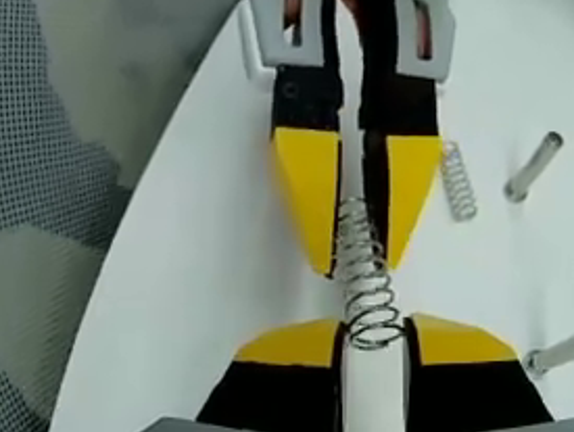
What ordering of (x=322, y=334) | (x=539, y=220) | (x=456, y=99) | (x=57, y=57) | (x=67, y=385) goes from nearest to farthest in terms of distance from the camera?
(x=322, y=334), (x=67, y=385), (x=57, y=57), (x=539, y=220), (x=456, y=99)

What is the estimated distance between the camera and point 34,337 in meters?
0.228

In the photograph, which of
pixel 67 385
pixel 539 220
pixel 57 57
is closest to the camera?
pixel 67 385

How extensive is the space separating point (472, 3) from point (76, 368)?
0.448m

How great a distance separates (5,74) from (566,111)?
0.404m

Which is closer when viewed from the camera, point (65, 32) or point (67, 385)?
point (67, 385)

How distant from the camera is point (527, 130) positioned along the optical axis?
0.292 m

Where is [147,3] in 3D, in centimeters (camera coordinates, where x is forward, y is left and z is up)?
(28.0, 10.6, 14.6)

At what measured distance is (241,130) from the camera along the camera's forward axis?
0.283m

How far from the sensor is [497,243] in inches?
9.70

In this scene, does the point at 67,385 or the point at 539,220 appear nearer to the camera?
the point at 67,385

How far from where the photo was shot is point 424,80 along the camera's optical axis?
146 mm

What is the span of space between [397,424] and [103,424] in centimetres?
14.4

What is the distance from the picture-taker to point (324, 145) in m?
0.143

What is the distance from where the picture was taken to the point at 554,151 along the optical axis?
216 mm

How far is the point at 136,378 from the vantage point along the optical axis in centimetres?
20.6

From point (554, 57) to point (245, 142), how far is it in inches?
11.66

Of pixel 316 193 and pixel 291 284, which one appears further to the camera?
pixel 291 284

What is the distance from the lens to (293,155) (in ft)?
0.469

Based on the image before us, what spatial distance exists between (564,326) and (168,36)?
13.11 inches

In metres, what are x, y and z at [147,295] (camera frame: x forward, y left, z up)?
(0.228, 0.075, -0.045)

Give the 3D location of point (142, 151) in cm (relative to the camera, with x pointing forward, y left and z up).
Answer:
(30.4, 10.4, 4.2)

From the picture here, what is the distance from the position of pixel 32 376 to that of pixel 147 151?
0.581 ft
